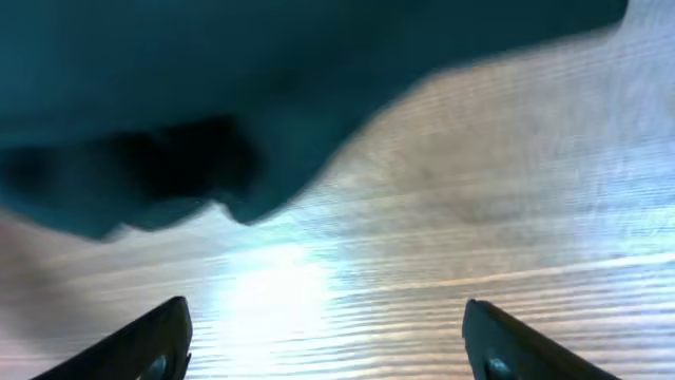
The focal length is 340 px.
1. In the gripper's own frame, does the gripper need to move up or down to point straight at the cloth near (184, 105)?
Up
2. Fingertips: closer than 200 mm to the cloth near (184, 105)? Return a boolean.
True
